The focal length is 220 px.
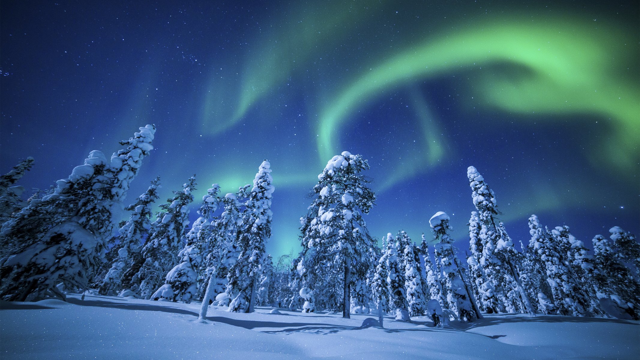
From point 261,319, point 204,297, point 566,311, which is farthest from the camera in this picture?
point 566,311

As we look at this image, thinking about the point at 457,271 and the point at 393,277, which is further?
the point at 393,277

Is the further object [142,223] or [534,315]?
[142,223]

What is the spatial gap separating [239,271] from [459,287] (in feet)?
58.0

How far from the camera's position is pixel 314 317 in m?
13.8

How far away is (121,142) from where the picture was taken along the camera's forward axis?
13062 millimetres

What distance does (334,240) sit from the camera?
1486cm

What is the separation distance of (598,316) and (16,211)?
6523cm

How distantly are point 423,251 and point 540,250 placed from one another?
1440 centimetres

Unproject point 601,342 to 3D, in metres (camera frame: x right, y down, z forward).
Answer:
(10.52, 6.06, 8.12)

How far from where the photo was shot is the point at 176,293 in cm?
1895

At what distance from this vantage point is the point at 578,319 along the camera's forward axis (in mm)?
14750

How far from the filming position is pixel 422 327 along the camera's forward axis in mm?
10367

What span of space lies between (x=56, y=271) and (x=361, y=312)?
31.9m

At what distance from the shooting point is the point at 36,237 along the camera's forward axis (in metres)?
9.86

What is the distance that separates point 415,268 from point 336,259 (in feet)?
75.4

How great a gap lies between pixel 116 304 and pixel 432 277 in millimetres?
43508

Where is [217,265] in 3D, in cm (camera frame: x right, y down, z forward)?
(-819, 679, 1730)

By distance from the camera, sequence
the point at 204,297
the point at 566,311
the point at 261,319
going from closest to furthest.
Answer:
the point at 204,297 < the point at 261,319 < the point at 566,311

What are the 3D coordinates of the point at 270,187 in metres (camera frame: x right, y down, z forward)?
(-4.76, 0.77, 21.03)

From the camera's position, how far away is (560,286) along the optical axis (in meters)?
26.2

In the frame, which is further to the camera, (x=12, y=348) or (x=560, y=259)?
(x=560, y=259)

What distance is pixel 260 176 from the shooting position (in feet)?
70.3
